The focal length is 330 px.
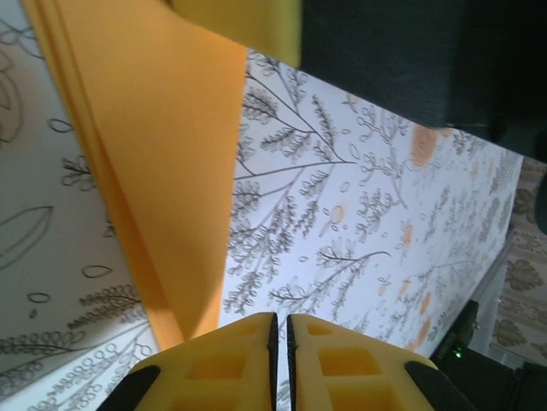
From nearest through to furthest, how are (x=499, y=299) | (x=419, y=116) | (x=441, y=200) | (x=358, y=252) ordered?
1. (x=419, y=116)
2. (x=358, y=252)
3. (x=441, y=200)
4. (x=499, y=299)

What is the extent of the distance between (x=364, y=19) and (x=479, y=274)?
0.486 metres

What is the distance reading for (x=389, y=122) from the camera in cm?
17.6

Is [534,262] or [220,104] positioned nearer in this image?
[220,104]

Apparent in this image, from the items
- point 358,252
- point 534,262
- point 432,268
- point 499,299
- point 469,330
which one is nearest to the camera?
point 358,252

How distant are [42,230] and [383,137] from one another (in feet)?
0.506

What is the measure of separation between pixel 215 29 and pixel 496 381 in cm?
43.1

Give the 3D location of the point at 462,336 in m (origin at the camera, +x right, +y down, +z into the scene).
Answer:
(0.235, 0.163, 0.415)

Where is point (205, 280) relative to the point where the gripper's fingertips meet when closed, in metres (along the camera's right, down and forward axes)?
(-0.026, -0.009, 0.018)

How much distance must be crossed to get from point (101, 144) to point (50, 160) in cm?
1.1

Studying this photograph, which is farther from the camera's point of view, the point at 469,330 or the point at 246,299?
the point at 469,330

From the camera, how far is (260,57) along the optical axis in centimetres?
10.7

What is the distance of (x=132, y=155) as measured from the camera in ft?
0.281

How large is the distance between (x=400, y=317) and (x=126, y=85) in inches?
10.01

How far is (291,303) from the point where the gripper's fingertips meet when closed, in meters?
0.059

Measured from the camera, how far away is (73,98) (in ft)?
0.241

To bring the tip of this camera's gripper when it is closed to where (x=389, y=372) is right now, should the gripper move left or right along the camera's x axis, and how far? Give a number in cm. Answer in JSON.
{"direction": "right", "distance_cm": 1.9}

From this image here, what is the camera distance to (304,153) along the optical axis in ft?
0.438

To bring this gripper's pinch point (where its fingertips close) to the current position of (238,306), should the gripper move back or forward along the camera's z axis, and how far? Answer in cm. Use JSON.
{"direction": "forward", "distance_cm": 3.4}

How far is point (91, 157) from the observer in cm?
7.9

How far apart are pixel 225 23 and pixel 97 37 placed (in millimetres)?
30

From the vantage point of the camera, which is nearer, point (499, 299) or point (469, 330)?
point (469, 330)

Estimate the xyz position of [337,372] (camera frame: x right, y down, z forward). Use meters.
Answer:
(0.013, 0.036, 0.071)

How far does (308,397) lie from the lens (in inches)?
2.10

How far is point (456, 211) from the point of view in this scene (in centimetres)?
30.2

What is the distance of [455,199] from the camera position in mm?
291

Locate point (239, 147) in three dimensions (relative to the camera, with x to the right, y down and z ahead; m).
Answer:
(-0.012, -0.019, 0.110)
